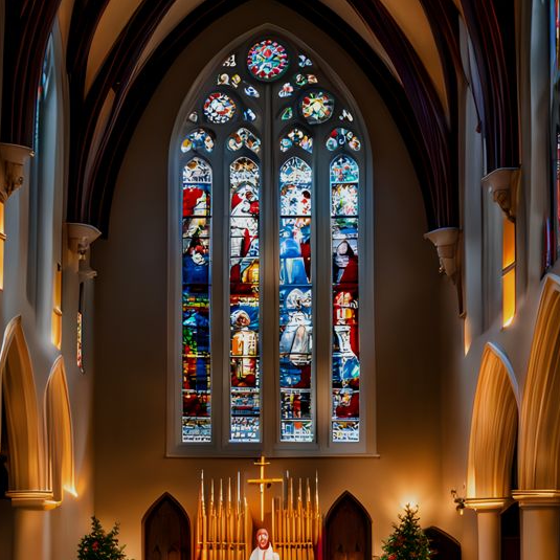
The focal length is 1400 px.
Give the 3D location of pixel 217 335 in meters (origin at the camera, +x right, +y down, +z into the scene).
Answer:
(-1.09, 0.96, 24.12)

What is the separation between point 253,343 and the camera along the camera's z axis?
24.2m

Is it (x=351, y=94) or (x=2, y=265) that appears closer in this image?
(x=2, y=265)

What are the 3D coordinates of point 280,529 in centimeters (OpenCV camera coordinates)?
(0, 404, 2261)

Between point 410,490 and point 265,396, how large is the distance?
9.62 ft

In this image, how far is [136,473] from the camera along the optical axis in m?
23.6

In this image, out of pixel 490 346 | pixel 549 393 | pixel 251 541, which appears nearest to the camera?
pixel 549 393

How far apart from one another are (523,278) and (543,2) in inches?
127

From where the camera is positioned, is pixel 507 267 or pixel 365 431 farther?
pixel 365 431

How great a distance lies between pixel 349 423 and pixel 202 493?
291 cm

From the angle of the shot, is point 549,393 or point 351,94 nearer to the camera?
point 549,393

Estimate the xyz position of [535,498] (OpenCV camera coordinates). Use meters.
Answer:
(2.94, 2.52, 16.10)

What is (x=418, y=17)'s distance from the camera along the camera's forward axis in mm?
21505

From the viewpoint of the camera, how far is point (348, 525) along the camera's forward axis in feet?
76.7

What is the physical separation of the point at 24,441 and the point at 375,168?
918 centimetres

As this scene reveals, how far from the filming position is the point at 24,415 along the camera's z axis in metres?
17.8

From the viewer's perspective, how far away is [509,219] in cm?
1735

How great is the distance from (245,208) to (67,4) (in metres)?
6.35

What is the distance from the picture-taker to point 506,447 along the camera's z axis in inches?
775

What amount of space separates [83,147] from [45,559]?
19.8 ft

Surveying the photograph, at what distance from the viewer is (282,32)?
25.1 meters

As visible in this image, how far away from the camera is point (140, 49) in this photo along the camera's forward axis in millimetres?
22075

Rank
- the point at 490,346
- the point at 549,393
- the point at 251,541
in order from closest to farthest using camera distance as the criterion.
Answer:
the point at 549,393 < the point at 490,346 < the point at 251,541
